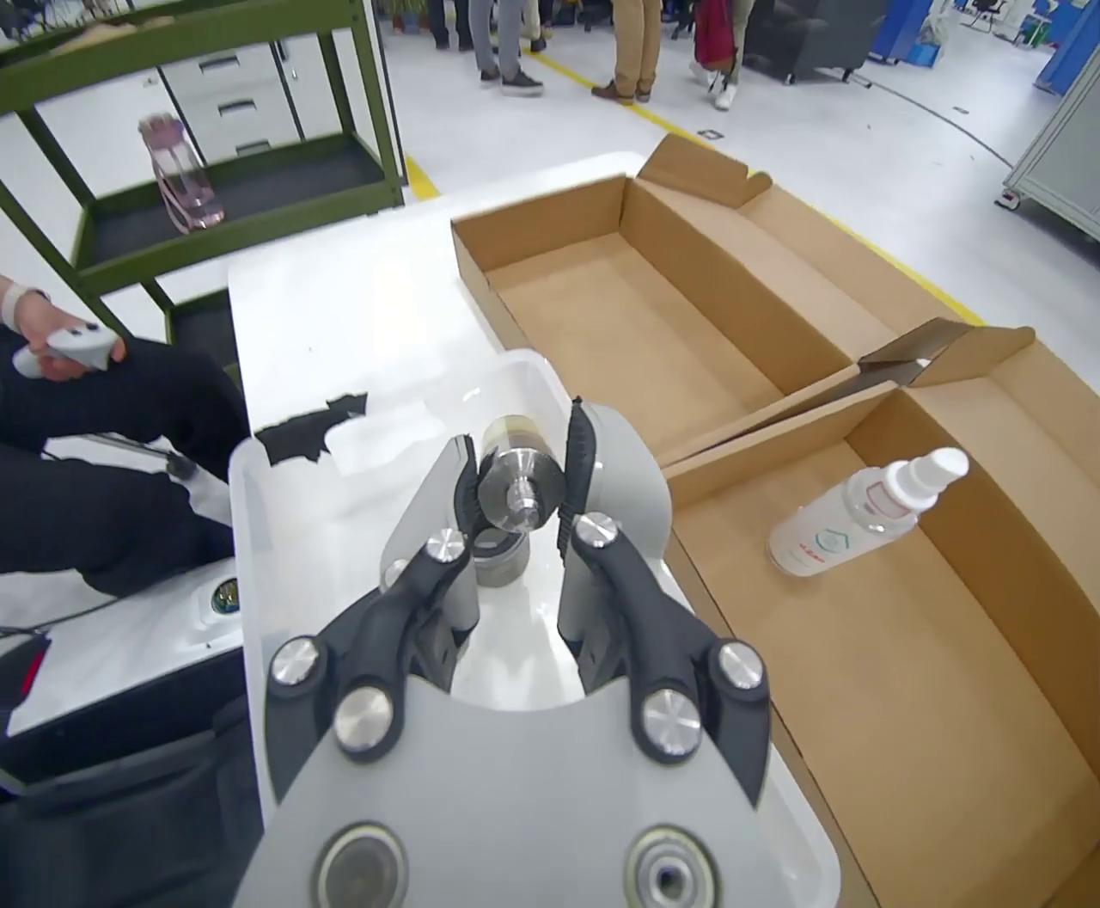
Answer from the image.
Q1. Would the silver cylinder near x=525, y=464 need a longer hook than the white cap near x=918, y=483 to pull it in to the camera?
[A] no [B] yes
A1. [A]

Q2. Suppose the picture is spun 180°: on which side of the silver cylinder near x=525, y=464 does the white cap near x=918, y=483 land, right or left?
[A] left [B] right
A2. [A]

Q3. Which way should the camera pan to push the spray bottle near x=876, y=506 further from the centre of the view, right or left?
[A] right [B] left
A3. [B]

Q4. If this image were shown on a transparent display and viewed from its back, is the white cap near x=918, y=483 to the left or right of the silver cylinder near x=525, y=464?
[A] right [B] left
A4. [B]

